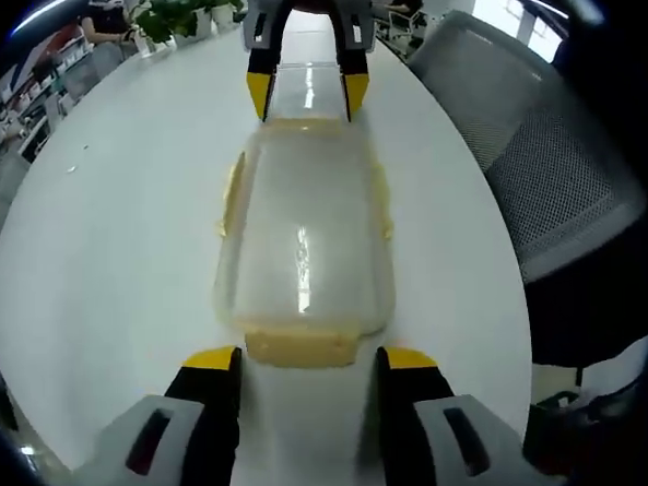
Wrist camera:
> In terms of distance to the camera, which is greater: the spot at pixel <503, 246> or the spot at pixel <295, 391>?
the spot at pixel <503, 246>
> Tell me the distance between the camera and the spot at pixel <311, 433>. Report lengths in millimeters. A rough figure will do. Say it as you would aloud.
one hundred three millimetres
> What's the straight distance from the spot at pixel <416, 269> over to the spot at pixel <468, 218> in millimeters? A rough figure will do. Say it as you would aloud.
seventy-five millimetres
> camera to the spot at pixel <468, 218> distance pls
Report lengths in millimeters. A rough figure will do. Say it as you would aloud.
one hundred seventy-two millimetres
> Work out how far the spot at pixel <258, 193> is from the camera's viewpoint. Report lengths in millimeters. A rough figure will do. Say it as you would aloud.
one hundred seventy-two millimetres
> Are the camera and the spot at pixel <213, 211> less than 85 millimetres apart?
no
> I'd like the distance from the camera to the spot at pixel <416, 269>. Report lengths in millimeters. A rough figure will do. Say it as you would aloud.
one hundred fifty-one millimetres
